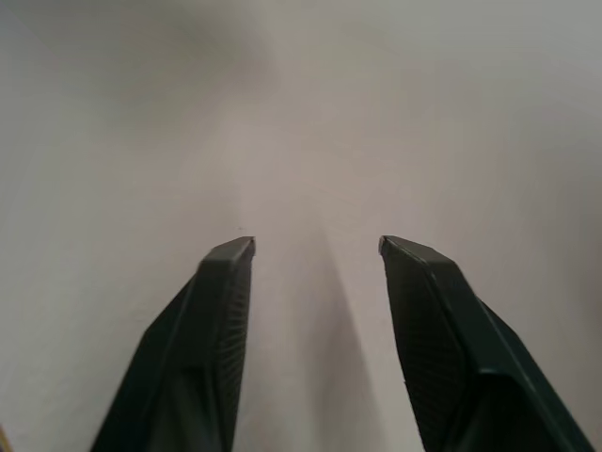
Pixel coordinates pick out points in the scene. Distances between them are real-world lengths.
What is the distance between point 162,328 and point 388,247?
0.056 metres

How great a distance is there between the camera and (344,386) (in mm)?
114

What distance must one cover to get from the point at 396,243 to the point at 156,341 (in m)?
0.057

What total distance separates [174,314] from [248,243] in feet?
0.102

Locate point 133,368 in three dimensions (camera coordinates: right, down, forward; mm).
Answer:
(-27, 24, 61)

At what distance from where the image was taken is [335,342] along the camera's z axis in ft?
0.401

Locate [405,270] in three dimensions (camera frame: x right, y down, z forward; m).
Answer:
(0.024, 0.010, 0.080)

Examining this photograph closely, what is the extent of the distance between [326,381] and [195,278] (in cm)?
6.6

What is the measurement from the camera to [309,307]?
12.9 centimetres

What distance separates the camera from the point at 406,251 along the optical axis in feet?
0.265

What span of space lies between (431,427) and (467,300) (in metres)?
0.025

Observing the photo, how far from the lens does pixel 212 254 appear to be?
0.260ft

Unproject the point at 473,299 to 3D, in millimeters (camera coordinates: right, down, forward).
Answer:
(31, 13, 64)

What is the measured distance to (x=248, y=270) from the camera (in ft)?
0.297

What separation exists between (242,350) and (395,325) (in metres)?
0.036

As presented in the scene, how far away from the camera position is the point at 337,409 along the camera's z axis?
11.1 centimetres

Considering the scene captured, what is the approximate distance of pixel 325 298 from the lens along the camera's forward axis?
13.1 centimetres

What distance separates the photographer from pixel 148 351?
0.204ft
